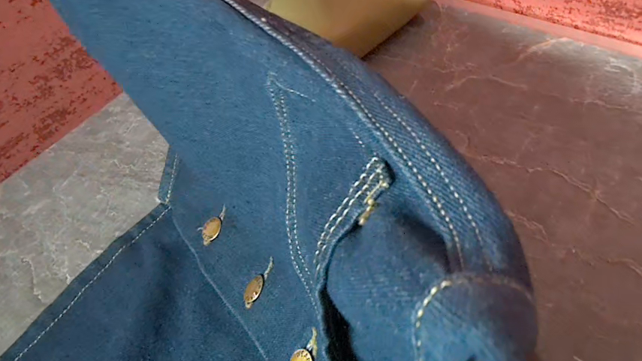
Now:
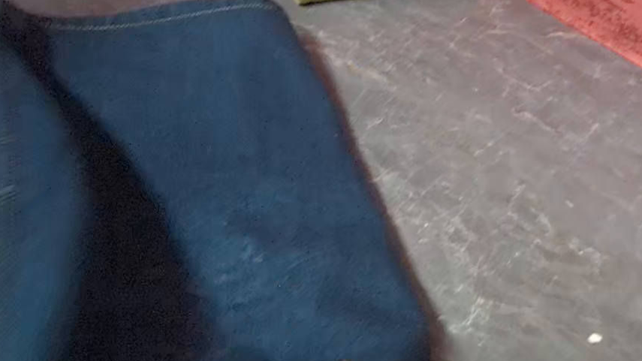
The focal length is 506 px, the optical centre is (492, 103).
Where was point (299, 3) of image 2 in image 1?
hidden
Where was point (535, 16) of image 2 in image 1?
[498, 35]
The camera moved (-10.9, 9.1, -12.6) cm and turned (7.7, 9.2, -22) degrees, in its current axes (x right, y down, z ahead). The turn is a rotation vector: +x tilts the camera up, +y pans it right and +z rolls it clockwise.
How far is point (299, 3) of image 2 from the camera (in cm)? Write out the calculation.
Same point in image 1: hidden, so can't triangulate
Depth by eye ≈ 53.5 cm
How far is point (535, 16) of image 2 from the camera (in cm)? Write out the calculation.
Same point in image 1: (498, 35)
Lens distortion: small
With the camera's turn undone = (498, 35) rotated by (-7.7, -9.2, 22) degrees = (431, 93)
Parallax in x = 431 − 535 = -104 px
Pixels from centre = 431 − 492 = -61 px
Depth = (focal length × move right − pixels from centre × move ahead) / parallax = (506 × (-10.9) − (-61) × (-12.6)) / (-104) = (-5515.4 − 768.6) / (-104) = -6284 / (-104) = 60.4 cm
